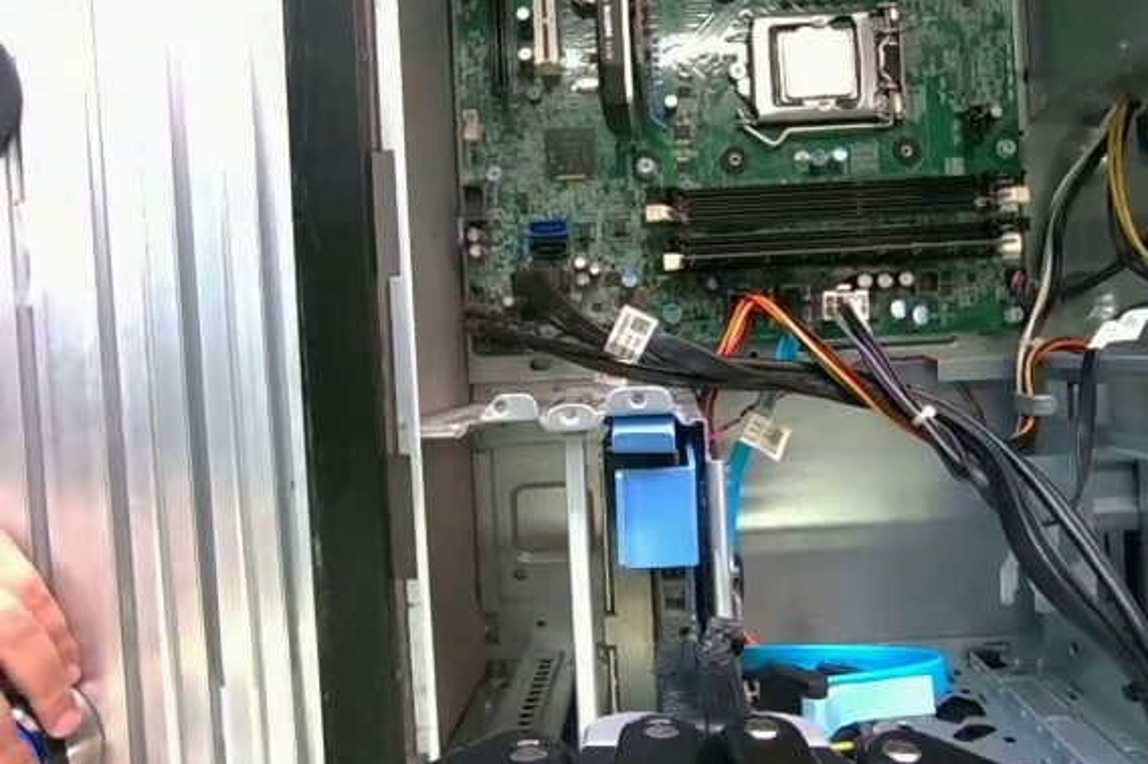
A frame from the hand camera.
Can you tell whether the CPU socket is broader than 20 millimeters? yes
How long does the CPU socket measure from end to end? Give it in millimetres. roughly 66 millimeters
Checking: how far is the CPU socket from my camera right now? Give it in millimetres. roughly 345 millimeters
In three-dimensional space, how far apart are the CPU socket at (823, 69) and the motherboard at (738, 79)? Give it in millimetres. roughly 37 millimeters
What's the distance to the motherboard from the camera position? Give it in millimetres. roughly 347 millimeters
